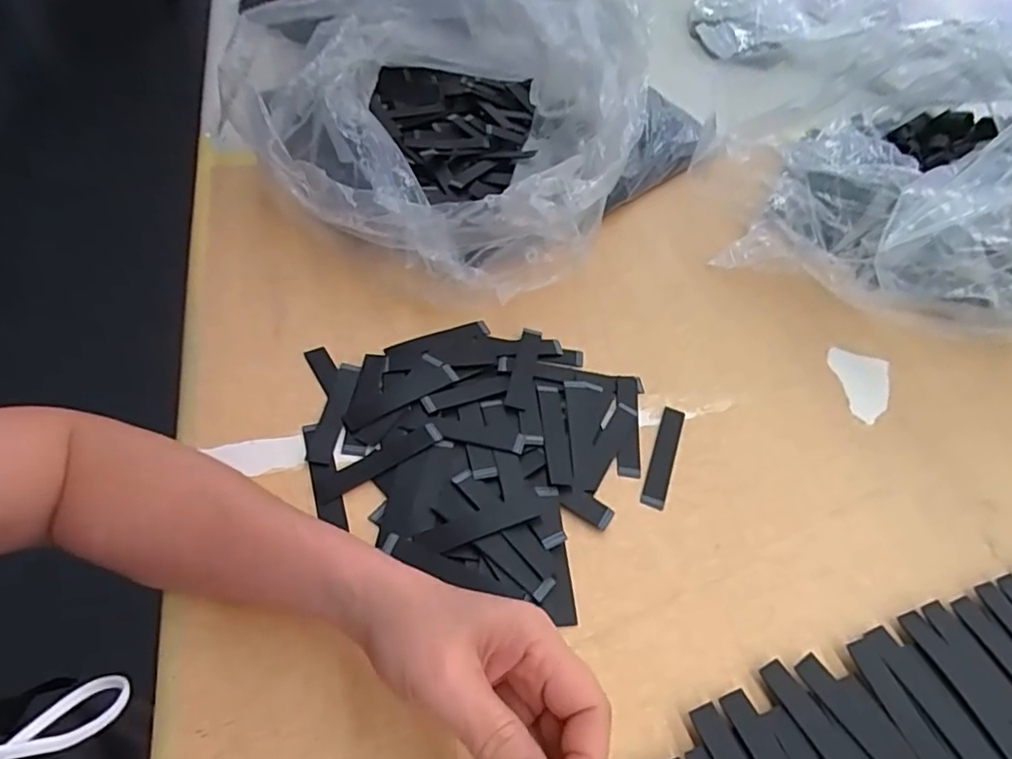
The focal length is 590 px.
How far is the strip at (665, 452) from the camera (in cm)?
45.0
